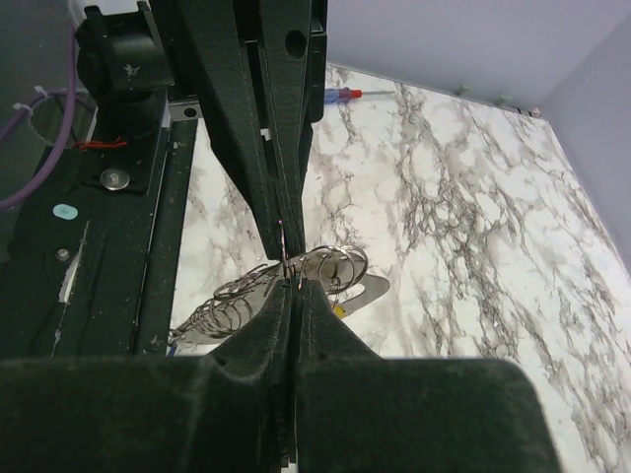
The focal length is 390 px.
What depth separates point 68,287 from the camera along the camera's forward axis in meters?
0.36

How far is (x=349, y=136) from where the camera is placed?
597 mm

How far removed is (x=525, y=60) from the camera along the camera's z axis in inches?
29.96

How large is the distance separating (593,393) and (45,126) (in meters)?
0.75

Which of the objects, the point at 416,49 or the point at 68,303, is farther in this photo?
the point at 416,49

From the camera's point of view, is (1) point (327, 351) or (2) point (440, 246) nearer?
(1) point (327, 351)

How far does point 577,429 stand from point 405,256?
0.29 meters

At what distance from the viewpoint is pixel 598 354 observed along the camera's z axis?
0.53m

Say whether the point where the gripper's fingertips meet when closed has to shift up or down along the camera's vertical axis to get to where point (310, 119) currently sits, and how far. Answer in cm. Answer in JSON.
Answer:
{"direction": "up", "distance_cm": 8.2}

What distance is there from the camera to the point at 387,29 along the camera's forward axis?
0.69 m

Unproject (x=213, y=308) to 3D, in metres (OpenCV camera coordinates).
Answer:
(-0.053, 0.035, 0.196)

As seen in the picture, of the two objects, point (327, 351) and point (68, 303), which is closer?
point (327, 351)

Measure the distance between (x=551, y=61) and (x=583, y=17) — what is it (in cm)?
8.7

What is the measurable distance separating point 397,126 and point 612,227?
432mm

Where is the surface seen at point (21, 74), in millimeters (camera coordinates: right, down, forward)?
(-363, -201, 466)

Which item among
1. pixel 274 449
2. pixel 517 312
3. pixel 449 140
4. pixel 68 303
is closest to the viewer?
pixel 274 449

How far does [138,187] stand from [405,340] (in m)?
0.35

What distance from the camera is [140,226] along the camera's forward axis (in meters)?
0.42

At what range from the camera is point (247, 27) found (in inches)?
5.57

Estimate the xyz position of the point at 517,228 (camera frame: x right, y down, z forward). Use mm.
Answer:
(316, -18, 611)

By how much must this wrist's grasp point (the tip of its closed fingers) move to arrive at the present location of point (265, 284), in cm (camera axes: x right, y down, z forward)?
(-1.7, 0.0, 2.0)

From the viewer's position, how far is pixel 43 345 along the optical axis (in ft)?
1.10

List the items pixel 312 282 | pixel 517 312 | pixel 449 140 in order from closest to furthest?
pixel 312 282 < pixel 517 312 < pixel 449 140

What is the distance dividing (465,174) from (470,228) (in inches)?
4.34

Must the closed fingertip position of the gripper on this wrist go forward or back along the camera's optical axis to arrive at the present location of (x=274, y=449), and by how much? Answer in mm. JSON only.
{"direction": "back", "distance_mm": 84}

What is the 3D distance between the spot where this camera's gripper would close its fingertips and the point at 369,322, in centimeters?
31.3

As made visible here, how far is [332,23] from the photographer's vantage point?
674 mm
